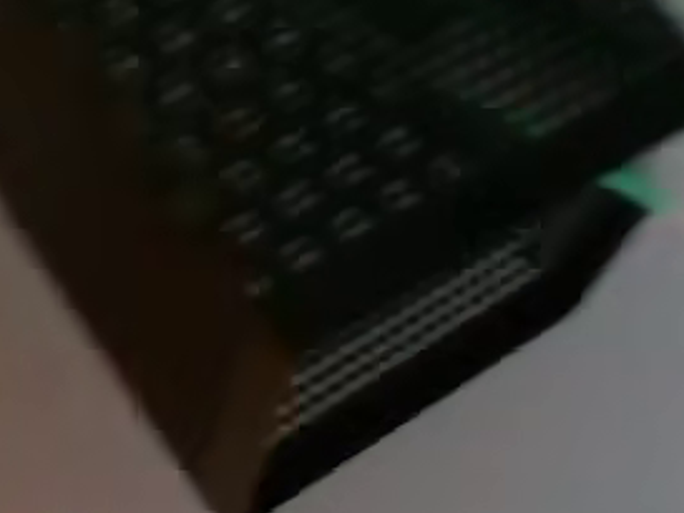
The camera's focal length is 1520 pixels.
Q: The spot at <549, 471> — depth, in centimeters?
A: 34.8 centimeters
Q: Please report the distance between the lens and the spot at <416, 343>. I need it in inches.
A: 9.8 inches
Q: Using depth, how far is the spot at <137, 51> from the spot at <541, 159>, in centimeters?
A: 4.9 centimeters
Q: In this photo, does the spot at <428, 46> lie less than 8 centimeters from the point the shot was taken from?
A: No
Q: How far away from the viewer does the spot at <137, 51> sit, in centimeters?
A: 18.1 centimeters
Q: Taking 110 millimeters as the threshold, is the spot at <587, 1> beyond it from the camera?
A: Yes
